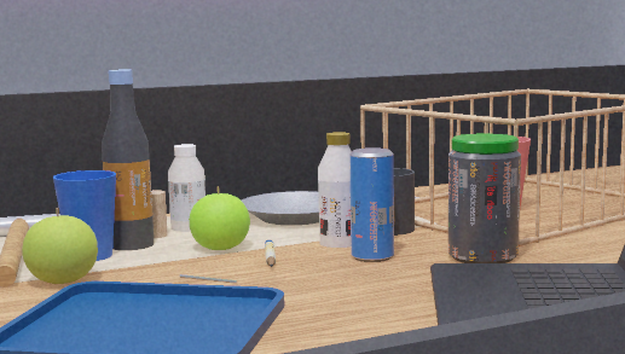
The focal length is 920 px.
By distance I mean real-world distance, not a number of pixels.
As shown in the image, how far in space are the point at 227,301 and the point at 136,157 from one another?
303 millimetres

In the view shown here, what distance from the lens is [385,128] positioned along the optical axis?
1321 millimetres

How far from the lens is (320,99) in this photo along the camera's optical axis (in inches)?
71.40

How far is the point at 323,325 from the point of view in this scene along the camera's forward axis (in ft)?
2.905

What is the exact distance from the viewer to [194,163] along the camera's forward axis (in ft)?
4.237

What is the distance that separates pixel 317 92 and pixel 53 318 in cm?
97.9

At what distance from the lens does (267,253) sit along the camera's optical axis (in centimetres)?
112.3

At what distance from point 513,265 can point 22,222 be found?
66.7cm

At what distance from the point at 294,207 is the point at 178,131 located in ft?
1.261

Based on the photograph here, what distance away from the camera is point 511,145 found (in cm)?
106.9

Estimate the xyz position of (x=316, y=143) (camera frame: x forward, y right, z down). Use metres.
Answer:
(1.823, 0.007, -0.067)

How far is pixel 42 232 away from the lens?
101.9 cm

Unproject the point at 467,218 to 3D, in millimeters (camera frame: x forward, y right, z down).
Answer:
(1079, 183, 49)

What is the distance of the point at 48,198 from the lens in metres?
1.629
